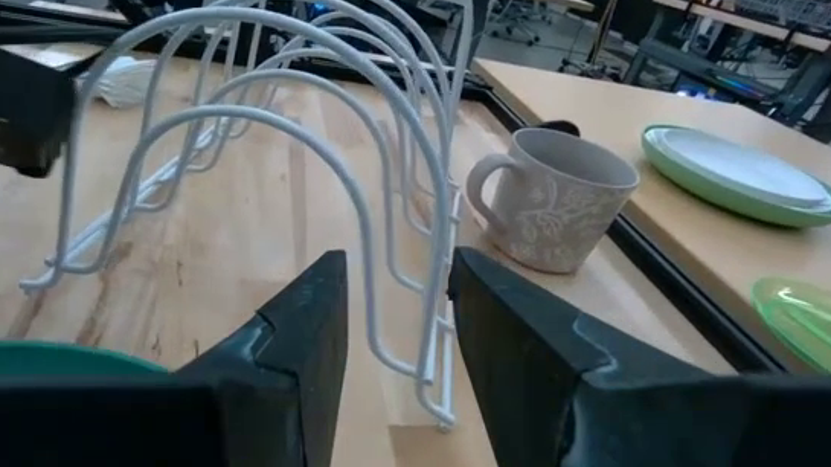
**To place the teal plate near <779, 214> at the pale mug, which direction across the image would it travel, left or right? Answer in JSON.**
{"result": "left"}

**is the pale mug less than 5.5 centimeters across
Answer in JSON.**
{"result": false}

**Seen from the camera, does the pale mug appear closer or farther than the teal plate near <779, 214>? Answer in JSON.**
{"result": "closer"}

